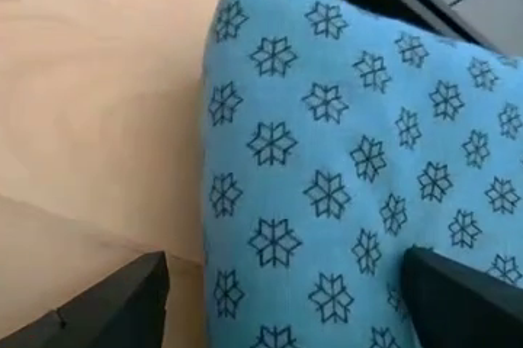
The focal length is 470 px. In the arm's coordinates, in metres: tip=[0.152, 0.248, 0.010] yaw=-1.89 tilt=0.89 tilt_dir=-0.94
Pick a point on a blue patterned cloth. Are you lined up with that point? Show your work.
Blue patterned cloth: at (398, 139)
Where the gripper would land if it went straight down: (285, 264)
Gap right in the image: about 0.011 m
Gap up in the image: about 0.026 m
Image right, in the arm's axes = (cos(yaw), sin(yaw)) = (cos(-1.89), sin(-1.89)) = (-0.314, -0.949)
Image up, in the arm's axes = (-sin(yaw), cos(yaw)) = (0.949, -0.314)
Move = gap right * image right + gap up * image up = 0.011 * (-0.314, -0.949) + 0.026 * (0.949, -0.314) = (0.021, -0.019) m
New position = tip + move = (0.152, 0.248) + (0.021, -0.019) = (0.173, 0.229) m
Distance to move = sqrt(0.021^2 + (-0.019)^2) = 0.028 m
Lined up (within 0.02 m)? 0.028 >= 0.02, so no
